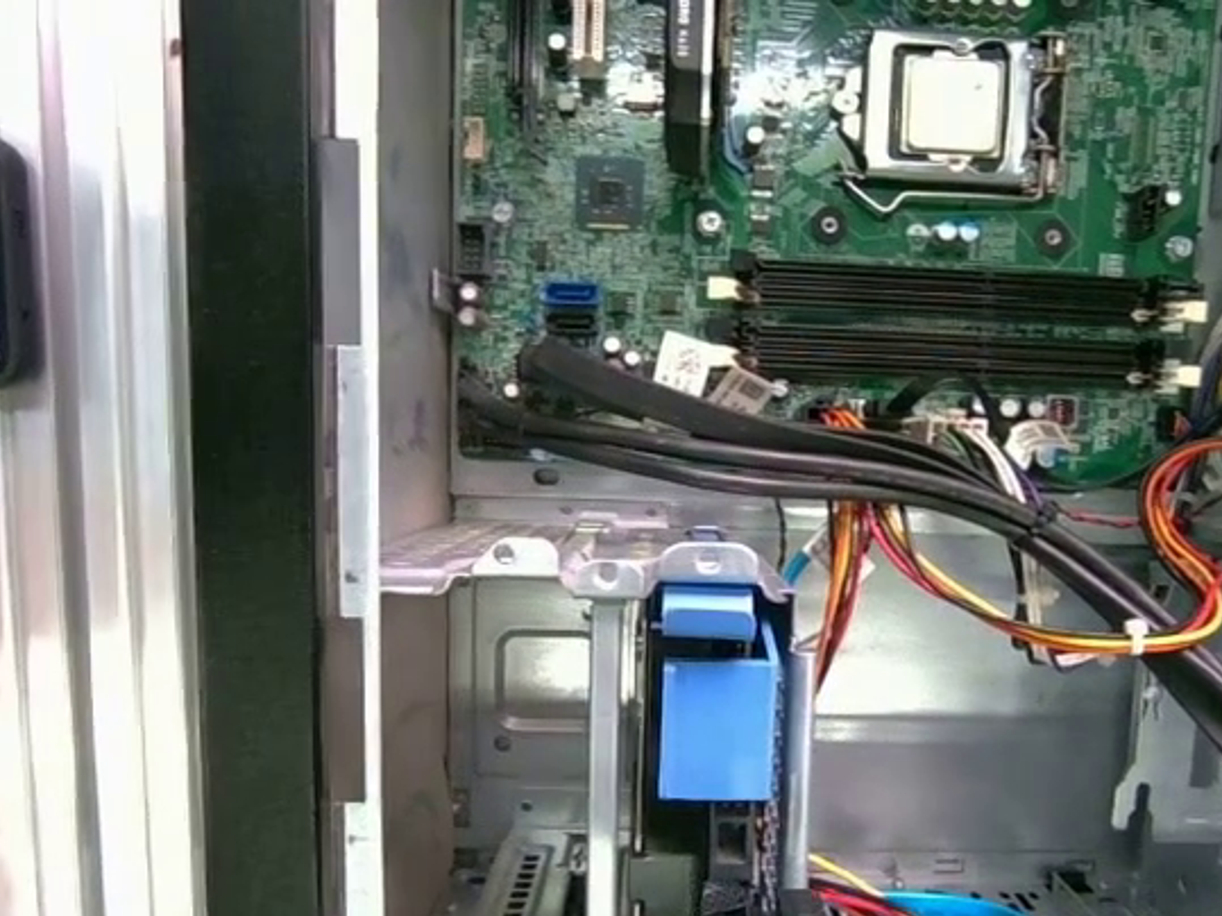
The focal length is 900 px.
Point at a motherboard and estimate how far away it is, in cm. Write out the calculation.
Location: (781, 205)
Edge pixels: (455, 229), (1196, 241)
Span in pixels = √((1196 - 455)² + (241 - 229)²) = 741 px
Real span ≈ 24.5 cm
Distance = focal length · real span / span in pixels = 900 · 24.5 / 741 = 29.8 cm
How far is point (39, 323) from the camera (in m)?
0.299
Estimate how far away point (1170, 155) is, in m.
0.297
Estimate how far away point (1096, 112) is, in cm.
29.4
